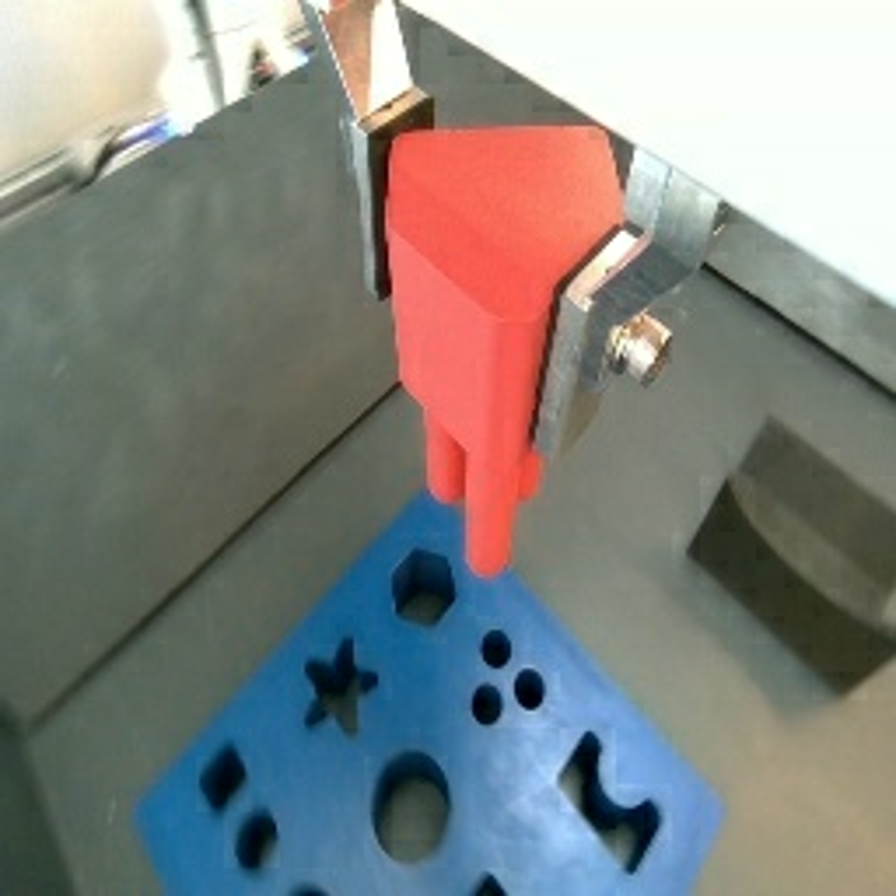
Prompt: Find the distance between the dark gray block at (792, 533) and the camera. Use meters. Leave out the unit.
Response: 0.355

